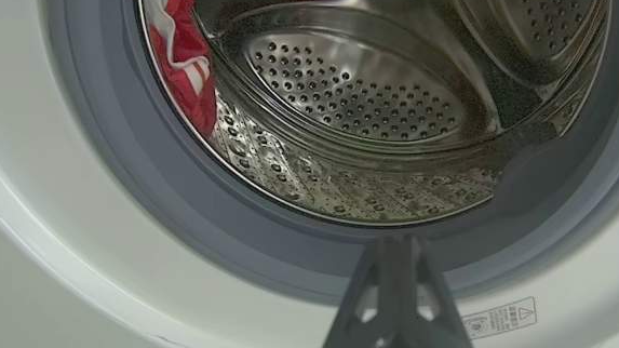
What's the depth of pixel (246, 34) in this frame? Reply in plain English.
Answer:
Roughly 72.5 centimetres.
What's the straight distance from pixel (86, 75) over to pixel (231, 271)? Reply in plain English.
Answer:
About 15.0 centimetres apart.
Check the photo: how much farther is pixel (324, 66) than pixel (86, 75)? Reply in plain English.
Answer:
It's 40.0 centimetres farther away.
